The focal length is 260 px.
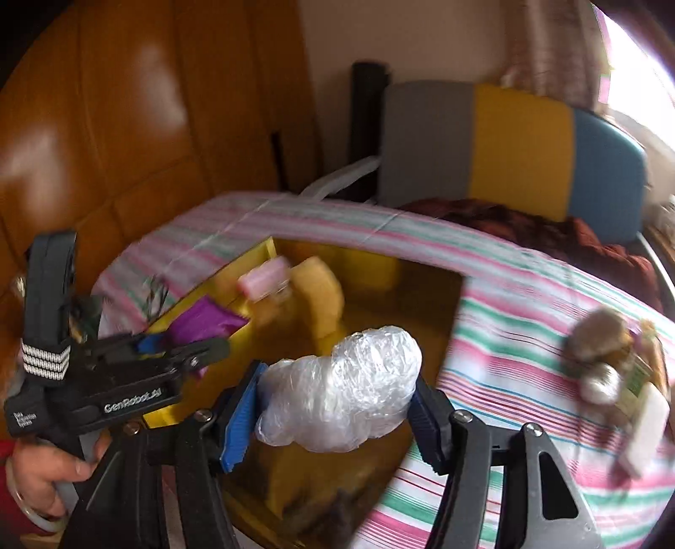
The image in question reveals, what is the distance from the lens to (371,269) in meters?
0.303

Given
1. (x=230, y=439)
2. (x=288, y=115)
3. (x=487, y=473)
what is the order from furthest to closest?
(x=288, y=115), (x=230, y=439), (x=487, y=473)

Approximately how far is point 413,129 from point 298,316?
0.888 metres

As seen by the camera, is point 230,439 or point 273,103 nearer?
point 230,439

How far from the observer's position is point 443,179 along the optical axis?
82.0 cm

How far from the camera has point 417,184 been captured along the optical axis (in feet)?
2.926

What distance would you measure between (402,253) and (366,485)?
310 mm

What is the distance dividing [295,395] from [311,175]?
1443 mm

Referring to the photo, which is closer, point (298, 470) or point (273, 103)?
point (298, 470)

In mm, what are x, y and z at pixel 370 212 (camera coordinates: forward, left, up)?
(496, -78, 164)

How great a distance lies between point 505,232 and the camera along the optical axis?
52.3cm

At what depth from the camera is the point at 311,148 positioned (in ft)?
4.174

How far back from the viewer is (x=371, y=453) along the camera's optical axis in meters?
0.172

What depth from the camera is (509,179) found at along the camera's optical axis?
0.667 meters

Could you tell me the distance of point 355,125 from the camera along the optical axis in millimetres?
974

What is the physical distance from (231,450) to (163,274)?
18.18 inches

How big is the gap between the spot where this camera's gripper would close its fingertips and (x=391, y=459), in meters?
0.107

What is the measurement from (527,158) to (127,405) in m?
1.045

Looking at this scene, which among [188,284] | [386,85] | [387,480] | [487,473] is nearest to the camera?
[487,473]

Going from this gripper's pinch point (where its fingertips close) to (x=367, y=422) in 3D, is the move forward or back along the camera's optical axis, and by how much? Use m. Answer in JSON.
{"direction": "back", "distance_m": 0.035}

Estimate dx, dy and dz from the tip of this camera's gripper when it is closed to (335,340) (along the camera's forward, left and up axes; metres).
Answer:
(0.135, -0.004, -0.011)

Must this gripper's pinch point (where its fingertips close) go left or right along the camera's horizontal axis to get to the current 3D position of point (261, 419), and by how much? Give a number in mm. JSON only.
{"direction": "left", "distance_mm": 30}

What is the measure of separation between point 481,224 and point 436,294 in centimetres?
42.5

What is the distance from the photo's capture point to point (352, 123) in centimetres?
99.0

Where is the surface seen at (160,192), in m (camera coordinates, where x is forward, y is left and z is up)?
(0.694, 0.583, 0.347)

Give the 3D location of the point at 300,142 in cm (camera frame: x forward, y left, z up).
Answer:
(118.8, 16.0, 79.5)
